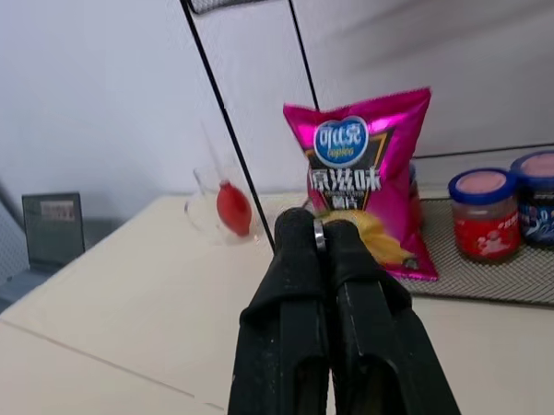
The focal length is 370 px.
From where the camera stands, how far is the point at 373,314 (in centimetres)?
6.1

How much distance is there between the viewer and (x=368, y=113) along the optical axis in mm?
344

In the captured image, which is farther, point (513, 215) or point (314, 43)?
point (314, 43)

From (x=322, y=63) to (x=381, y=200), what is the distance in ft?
0.927

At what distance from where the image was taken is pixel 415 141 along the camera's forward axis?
336 mm

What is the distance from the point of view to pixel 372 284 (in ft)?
0.224

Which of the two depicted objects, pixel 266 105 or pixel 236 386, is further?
pixel 266 105

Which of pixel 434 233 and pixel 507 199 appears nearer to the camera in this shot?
pixel 507 199

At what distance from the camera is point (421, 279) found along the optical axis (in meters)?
0.368

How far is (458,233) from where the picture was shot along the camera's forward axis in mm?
369

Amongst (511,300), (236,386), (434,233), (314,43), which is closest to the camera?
(236,386)

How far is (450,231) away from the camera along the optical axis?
1.403 ft

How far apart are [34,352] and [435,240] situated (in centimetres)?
53.7

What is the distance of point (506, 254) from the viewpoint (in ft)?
1.162

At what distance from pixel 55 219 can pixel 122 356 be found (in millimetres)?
802

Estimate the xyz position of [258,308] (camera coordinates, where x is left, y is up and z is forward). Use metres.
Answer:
(0.003, -0.018, 0.065)

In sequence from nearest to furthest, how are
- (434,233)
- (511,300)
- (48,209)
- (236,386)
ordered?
(236,386) → (511,300) → (434,233) → (48,209)

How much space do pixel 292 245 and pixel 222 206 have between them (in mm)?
465

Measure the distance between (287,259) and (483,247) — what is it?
0.345 metres

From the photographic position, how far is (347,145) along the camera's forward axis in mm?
341

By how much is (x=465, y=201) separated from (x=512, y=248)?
72 millimetres

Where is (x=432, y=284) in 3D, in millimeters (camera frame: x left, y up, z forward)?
(-156, -78, 359)

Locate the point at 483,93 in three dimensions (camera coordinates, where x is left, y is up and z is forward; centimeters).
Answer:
(-25.8, 14.3, 44.8)
